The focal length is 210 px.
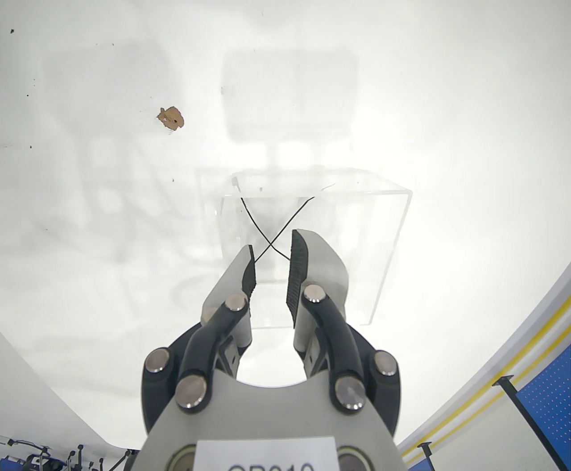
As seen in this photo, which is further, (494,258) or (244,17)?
(494,258)

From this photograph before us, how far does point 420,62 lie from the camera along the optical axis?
10.5 cm

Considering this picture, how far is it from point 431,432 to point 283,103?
130.31 inches

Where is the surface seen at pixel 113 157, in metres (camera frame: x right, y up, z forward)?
(-0.097, 0.046, 0.128)

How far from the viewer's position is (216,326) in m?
0.075

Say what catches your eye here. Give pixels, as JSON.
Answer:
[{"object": "clear block", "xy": [357, 231]}]

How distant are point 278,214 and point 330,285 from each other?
0.069 meters

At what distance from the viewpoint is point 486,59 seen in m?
0.103

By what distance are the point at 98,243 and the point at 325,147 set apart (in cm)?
17.2

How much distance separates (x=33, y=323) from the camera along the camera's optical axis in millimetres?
198

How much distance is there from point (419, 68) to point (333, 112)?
0.166 ft

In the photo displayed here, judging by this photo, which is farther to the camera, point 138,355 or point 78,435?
point 78,435

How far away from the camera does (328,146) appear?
127 mm

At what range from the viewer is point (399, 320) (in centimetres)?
20.5

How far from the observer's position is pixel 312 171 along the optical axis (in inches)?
5.29

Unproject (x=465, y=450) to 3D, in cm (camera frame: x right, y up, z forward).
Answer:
(182.6, -206.7, 179.6)

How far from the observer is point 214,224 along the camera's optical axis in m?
0.152

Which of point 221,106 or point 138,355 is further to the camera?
point 138,355
